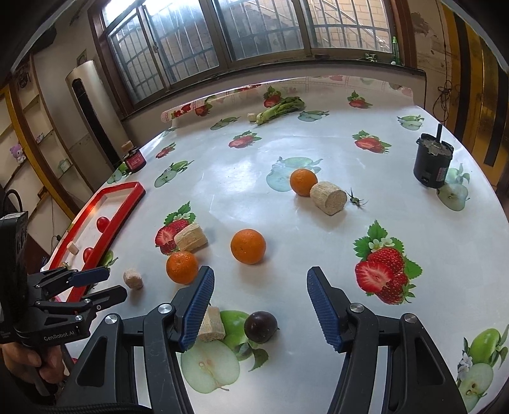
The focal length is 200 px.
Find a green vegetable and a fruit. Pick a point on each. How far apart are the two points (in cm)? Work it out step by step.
Green vegetable: pixel (292, 104), depth ≈ 46.5 cm
Fruit: pixel (248, 246), depth ≈ 18.6 cm
Offset in the image plane ≈ 35.5 cm
Depth offset = 46.5 - 18.6 = 27.9 cm
Straight-line distance = √(offset in the image plane² + depth offset²) = √(35.5² + 27.9²) = 45.2 cm
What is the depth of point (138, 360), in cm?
14.2
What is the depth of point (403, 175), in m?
0.234
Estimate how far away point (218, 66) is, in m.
1.173
